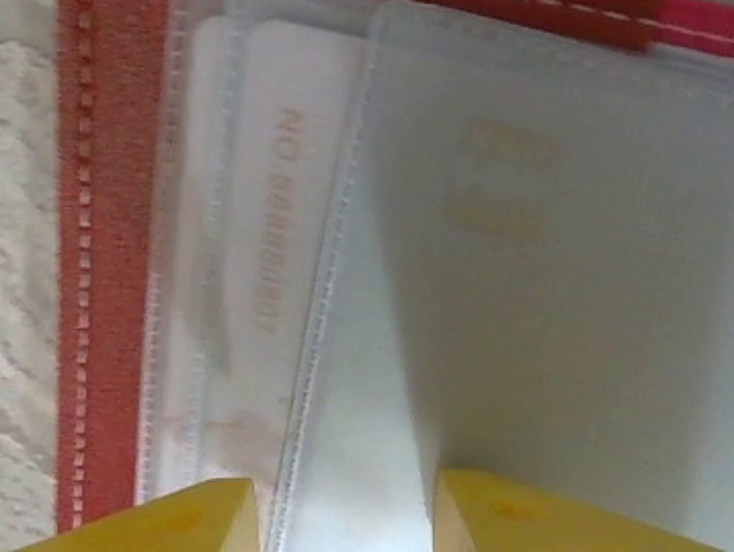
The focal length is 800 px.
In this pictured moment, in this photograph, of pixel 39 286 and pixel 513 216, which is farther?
pixel 39 286

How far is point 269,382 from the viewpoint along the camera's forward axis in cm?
10.0

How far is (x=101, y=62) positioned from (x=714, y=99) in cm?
6.5

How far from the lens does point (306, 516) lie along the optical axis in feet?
0.354

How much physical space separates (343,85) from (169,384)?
0.049 meters

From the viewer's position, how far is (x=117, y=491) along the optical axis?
0.122 metres

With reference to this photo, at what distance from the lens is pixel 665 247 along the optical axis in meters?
0.080

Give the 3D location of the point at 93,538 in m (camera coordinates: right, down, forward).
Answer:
(-0.026, 0.025, 0.077)

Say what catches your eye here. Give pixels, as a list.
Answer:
- clear plastic sleeve (665, 331)

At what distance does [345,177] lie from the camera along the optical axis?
85 mm

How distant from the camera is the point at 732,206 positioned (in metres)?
0.077

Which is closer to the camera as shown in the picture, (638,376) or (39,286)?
(638,376)

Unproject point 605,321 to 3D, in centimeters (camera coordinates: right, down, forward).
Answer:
(2.5, 0.5, 8.5)

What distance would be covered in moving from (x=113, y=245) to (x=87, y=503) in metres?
0.048

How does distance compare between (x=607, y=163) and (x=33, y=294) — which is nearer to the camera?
(x=607, y=163)

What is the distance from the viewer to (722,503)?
0.303 feet

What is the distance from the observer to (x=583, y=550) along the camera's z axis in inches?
2.92

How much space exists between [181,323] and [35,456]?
43mm
